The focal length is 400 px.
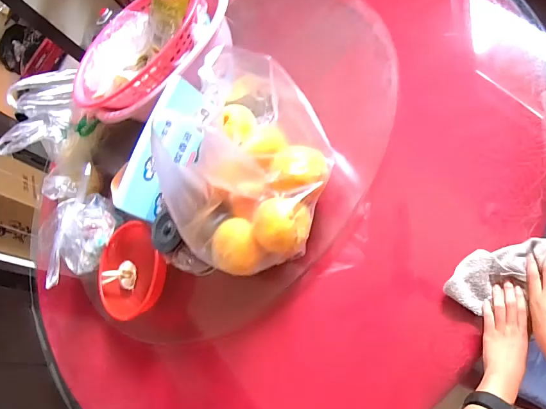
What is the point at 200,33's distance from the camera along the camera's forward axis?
73.5cm

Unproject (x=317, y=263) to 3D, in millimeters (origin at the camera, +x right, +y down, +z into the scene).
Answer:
(71, 92, 616)

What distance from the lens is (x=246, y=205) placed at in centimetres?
58.3

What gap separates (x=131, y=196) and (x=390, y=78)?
1.537 feet

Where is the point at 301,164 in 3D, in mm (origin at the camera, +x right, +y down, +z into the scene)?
(39, -57, 568)

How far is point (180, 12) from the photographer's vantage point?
69.5 centimetres

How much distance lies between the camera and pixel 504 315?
434 millimetres

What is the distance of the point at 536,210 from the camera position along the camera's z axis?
1.587 ft

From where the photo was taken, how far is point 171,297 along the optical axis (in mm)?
725

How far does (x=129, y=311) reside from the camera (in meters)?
0.704

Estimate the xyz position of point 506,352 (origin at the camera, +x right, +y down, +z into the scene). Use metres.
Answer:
(0.286, 0.184, 0.406)

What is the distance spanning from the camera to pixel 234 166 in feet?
1.631

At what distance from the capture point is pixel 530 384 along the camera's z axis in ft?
1.979
